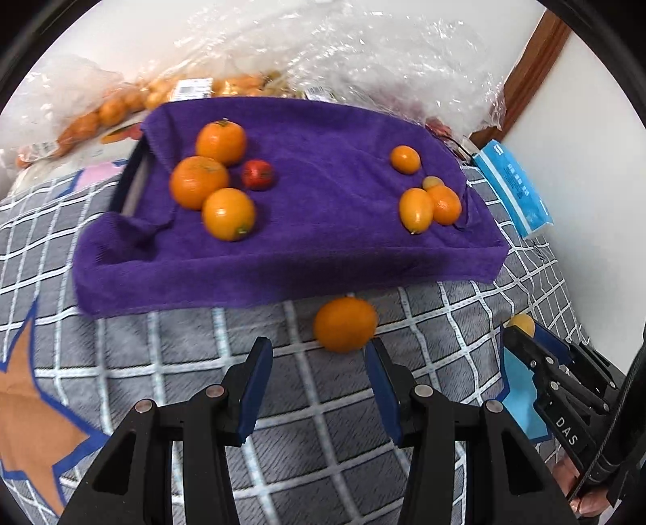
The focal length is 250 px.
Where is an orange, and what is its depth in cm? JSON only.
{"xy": [346, 323], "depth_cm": 13.0}
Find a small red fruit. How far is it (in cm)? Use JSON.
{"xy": [256, 172], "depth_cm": 16.7}
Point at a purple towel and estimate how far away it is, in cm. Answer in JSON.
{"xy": [328, 232], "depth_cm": 17.9}
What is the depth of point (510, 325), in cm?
14.7
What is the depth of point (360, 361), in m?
0.146
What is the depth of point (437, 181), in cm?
22.4
